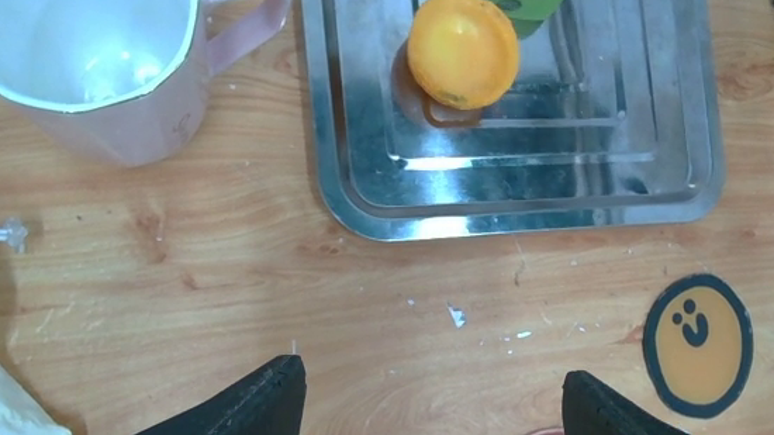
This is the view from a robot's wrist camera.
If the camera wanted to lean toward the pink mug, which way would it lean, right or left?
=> Left.
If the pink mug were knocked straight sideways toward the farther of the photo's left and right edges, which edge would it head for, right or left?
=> Right.
